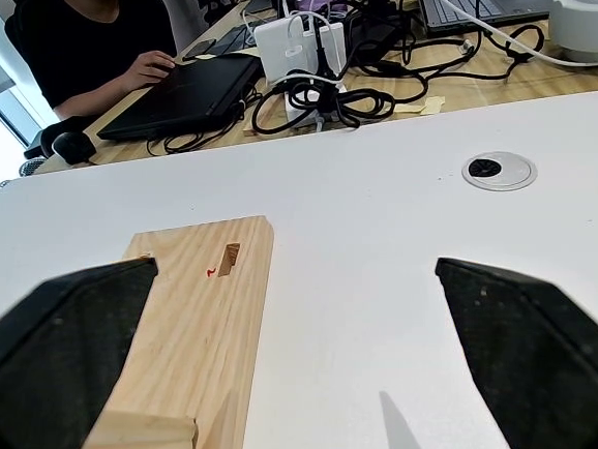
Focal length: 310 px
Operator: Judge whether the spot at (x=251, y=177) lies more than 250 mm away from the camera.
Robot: yes
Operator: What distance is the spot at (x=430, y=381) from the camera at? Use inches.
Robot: 7.0 in.
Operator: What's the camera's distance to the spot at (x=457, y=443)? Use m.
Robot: 0.154 m or so.
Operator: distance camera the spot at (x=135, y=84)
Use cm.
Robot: I'd estimate 84.6 cm.
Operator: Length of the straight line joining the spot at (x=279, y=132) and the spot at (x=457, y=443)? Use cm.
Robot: Straight line: 42.1 cm.
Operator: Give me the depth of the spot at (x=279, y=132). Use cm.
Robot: The camera is 47.7 cm from the spot at (x=279, y=132).
